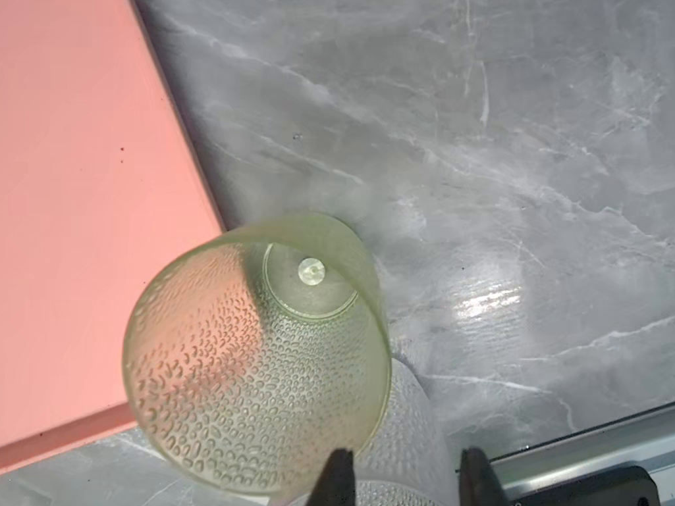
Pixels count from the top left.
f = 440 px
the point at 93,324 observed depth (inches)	9.9
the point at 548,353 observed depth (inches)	9.0
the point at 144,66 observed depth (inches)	8.5
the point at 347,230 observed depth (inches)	8.3
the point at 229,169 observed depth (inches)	8.9
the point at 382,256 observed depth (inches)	8.9
